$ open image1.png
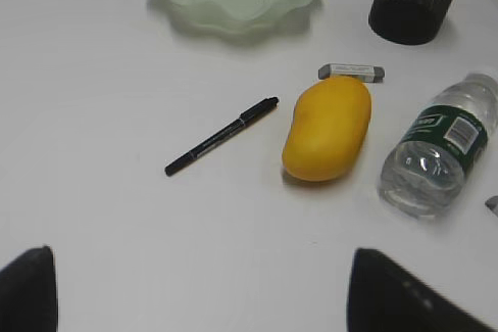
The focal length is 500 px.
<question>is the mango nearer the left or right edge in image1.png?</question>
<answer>right</answer>
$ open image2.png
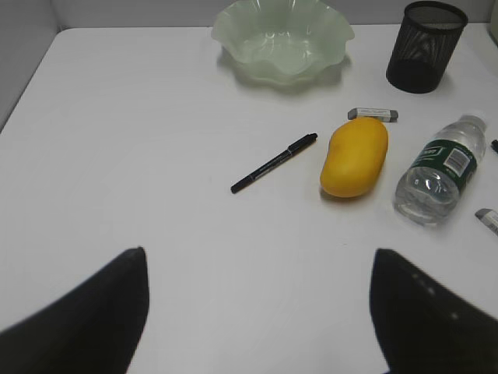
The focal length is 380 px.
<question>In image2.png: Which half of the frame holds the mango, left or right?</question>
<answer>right</answer>
